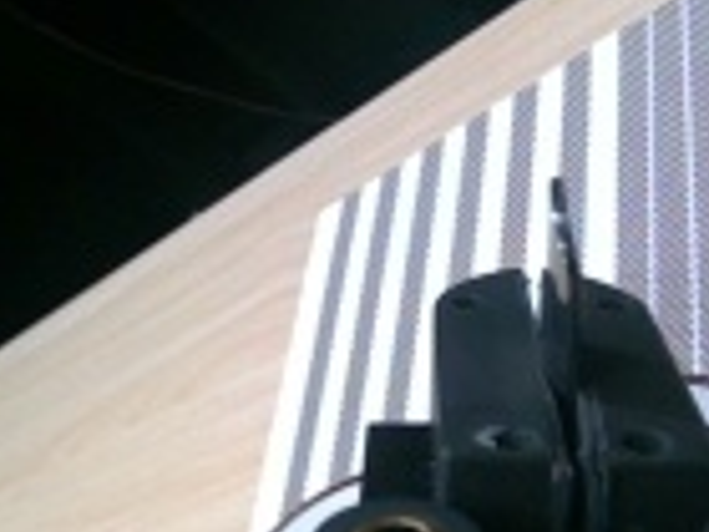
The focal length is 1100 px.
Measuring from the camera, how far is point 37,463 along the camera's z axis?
54.9 cm

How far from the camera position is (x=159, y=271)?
558 mm

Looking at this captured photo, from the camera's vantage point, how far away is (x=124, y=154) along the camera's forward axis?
167.3cm

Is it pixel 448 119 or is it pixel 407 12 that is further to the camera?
pixel 407 12

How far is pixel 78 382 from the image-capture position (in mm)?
564

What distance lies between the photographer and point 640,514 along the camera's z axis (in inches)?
3.00

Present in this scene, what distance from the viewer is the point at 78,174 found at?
1.681m

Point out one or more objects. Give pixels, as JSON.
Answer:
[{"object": "thin spoon handle", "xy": [559, 230]}]

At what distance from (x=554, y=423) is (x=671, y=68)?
26.3 cm

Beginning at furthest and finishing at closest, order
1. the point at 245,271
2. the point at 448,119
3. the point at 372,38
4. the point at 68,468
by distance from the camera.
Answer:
the point at 372,38 → the point at 68,468 → the point at 245,271 → the point at 448,119

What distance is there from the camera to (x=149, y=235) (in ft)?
5.723

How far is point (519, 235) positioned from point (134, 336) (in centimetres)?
25.6

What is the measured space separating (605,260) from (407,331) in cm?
8.0

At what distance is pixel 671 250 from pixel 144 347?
0.303m

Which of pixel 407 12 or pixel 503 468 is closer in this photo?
pixel 503 468

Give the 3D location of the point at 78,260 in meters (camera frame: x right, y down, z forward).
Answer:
(-0.402, -0.007, 1.641)

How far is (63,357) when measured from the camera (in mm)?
602

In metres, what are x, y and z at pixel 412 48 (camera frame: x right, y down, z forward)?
(0.093, -0.341, 1.726)
